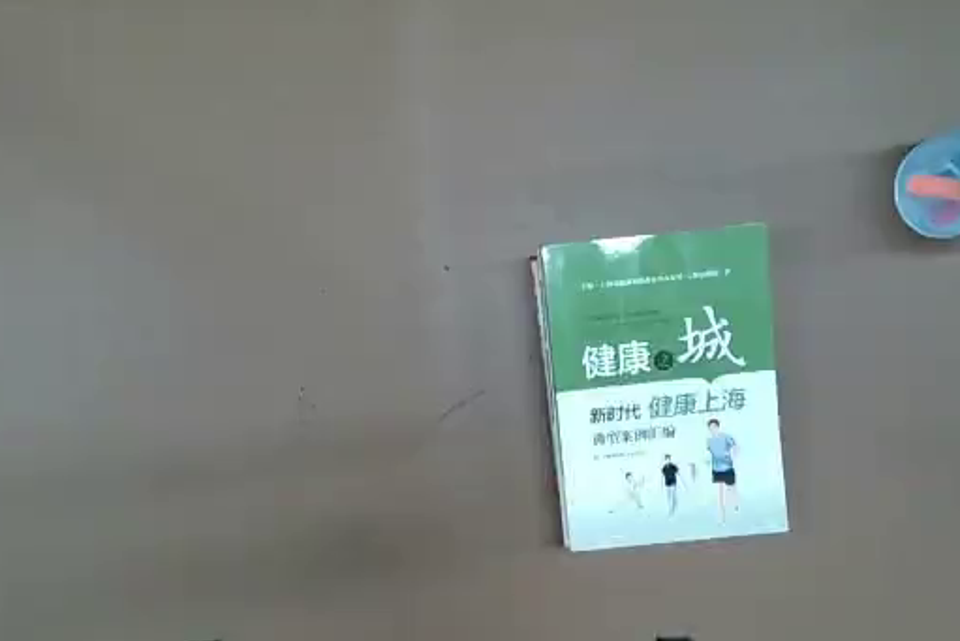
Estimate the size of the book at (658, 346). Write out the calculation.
Actual span ≈ 23.9 cm
Endpoints: (648, 235), (676, 542)
Span in pixels = √((676 - 648)² + (542 - 235)²) = 308 px
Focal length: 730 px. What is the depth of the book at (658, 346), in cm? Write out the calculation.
Depth = focal length · actual span / span in pixels = 730 · 23.9 / 308 = 56.6 cm
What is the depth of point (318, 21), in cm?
58.2
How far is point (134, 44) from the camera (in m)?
0.582
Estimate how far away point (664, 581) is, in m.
0.615
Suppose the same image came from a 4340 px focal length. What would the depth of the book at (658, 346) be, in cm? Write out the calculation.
Depth = focal length · actual span / span in pixels = 4340 · 23.9 / 308 = 336.8 cm
